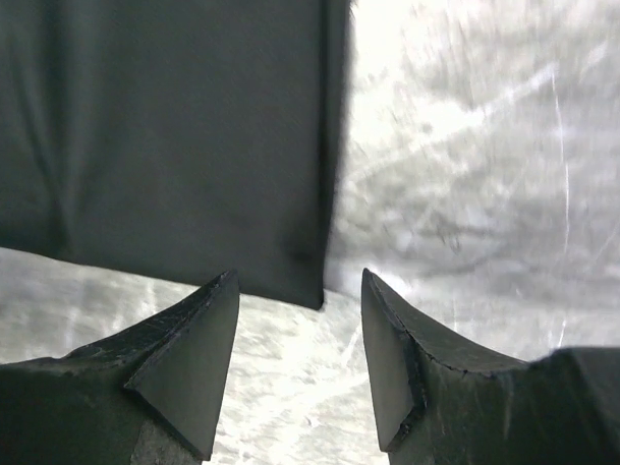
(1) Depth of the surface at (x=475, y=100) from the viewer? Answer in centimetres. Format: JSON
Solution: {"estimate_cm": 14.5}
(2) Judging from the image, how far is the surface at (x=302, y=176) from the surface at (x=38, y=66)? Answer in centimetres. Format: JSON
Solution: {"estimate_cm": 14.2}
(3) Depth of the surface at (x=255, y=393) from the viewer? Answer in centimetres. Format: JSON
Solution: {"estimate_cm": 23.4}
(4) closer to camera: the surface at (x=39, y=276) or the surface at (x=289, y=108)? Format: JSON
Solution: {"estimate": "surface at (x=289, y=108)"}
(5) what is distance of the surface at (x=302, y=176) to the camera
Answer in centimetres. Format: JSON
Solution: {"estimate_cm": 17.5}
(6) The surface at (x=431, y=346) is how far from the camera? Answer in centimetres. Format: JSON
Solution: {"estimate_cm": 8.0}
